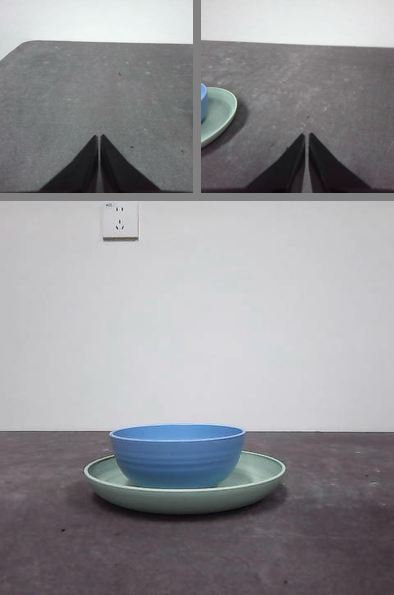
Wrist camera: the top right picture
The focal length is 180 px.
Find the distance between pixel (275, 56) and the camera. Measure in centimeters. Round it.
64

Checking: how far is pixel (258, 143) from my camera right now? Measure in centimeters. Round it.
30

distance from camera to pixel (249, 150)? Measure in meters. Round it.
0.28

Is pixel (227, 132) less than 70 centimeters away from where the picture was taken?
yes

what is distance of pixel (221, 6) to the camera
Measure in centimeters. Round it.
76

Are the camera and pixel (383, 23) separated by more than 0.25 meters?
yes

